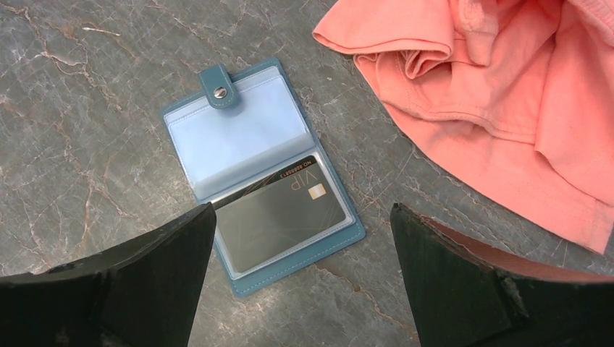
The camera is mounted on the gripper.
Say how far the tool tip is from the open card holder. A rough figure will do.
The open card holder lies roughly 4 inches from the fingertips.
Depth to the pink cloth seen at x=507, y=108, please. A rough figure will do.
The pink cloth seen at x=507, y=108 lies at roughly 9 inches from the camera.
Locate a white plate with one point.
There isn't a white plate in this view.
